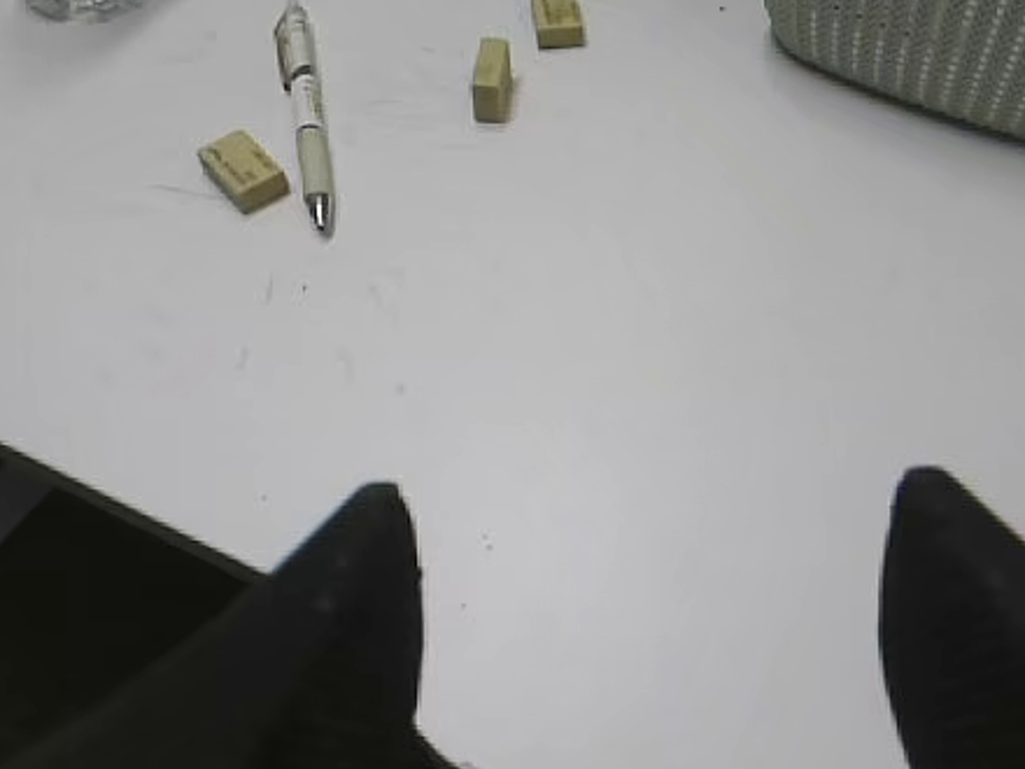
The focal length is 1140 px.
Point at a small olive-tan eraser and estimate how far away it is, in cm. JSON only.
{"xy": [495, 68], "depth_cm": 48.2}
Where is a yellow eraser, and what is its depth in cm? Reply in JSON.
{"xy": [241, 168], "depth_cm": 45.1}
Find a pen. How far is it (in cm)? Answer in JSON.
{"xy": [294, 33], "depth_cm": 51.1}
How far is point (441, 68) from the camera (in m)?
0.511
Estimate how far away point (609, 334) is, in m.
0.420
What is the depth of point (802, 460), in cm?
39.0
